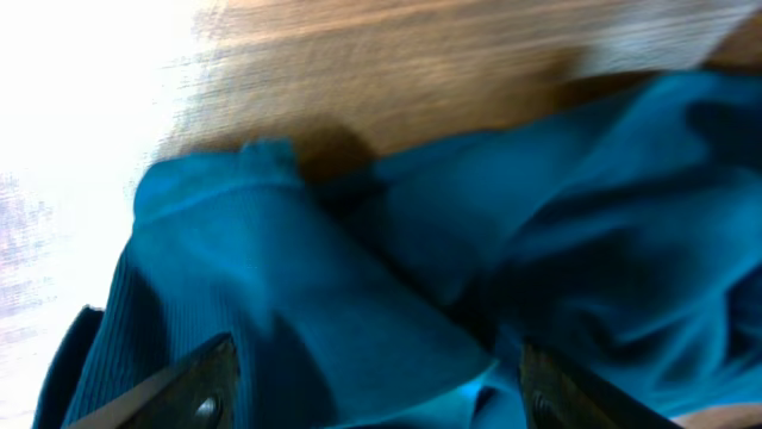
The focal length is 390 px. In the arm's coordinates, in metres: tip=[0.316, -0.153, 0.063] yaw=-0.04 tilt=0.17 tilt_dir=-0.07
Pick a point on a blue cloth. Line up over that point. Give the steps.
Blue cloth: pixel (562, 231)
Going straight down, the gripper lands at: (365, 293)
Error right in the image ≈ 0.081 m
Error up in the image ≈ 0.001 m
Image right, in the arm's axes = (cos(yaw), sin(yaw)) = (cos(-0.04), sin(-0.04)) = (0.999, -0.040)
Image up, in the arm's axes = (-sin(yaw), cos(yaw)) = (0.040, 0.999)
Move = error right × image right + error up × image up = 0.081 × (0.999, -0.040) + 0.001 × (0.040, 0.999) = (0.081, -0.002) m
Target = tip + move = (0.316, -0.153) + (0.081, -0.002) = (0.397, -0.155) m
Length of the move = √(0.081² + (-0.002)²) = 0.081 m
Lined up before the move (within 0.02 m)? 0.081 ≥ 0.02, so no
